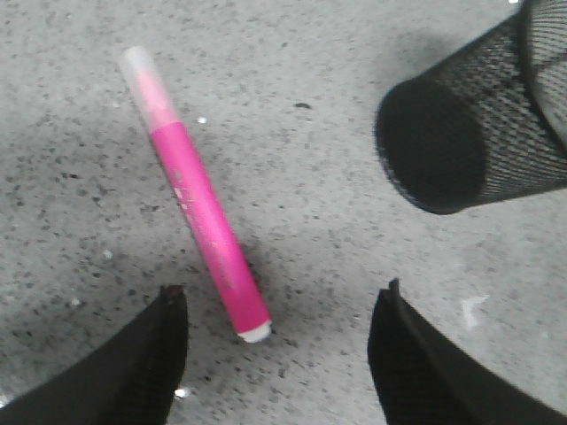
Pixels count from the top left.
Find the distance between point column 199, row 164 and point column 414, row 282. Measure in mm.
132
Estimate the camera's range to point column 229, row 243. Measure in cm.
18.7
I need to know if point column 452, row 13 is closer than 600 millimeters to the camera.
yes
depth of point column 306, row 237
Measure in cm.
21.7
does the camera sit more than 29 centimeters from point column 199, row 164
no
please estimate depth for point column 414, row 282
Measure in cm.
23.7
